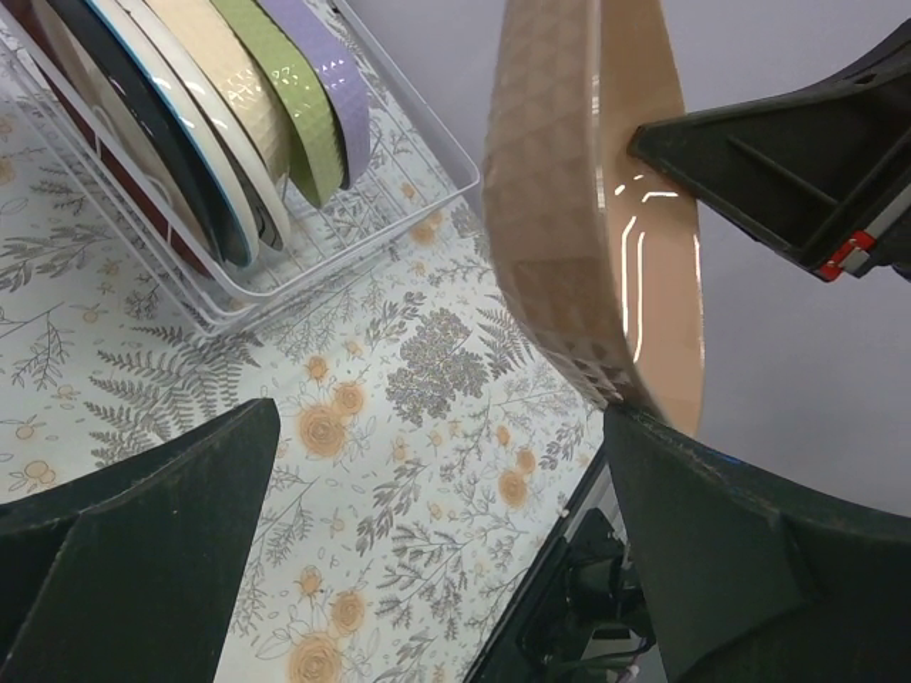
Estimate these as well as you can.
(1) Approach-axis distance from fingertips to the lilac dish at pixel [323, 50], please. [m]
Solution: 0.293
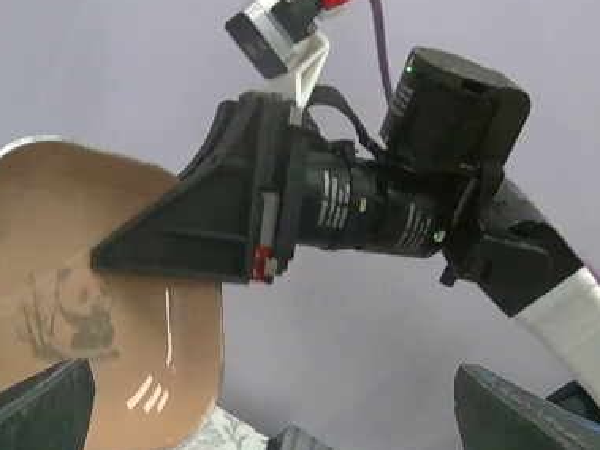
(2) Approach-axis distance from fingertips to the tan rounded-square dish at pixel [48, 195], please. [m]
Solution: 0.142
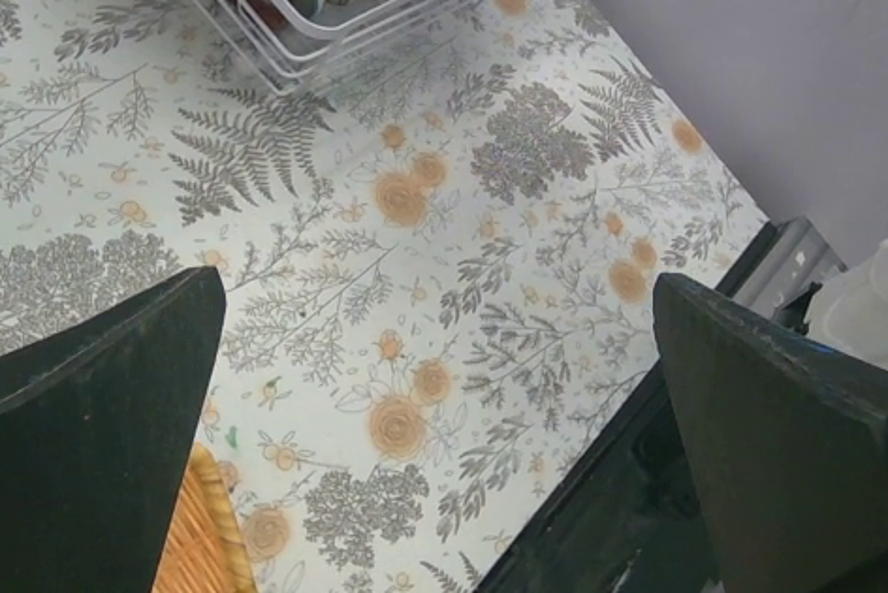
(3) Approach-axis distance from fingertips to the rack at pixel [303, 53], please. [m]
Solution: 0.323
